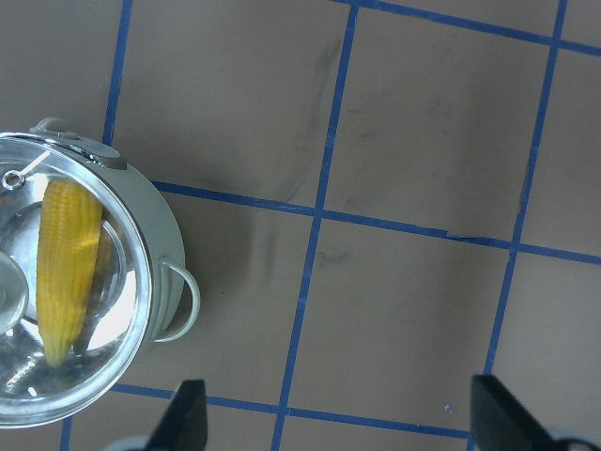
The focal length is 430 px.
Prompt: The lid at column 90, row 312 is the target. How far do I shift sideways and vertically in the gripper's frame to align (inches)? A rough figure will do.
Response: 9 in left, 2 in down

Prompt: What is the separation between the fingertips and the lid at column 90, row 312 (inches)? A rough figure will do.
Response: 13 in

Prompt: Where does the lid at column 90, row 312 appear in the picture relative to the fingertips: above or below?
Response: above

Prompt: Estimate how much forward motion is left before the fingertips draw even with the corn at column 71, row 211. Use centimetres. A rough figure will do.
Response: 24 cm

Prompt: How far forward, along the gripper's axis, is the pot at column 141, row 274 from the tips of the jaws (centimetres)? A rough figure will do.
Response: 21 cm

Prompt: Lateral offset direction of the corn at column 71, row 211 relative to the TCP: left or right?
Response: left

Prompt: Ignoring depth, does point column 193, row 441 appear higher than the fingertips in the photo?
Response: no

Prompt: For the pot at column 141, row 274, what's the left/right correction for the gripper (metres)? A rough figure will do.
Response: 0.15 m left

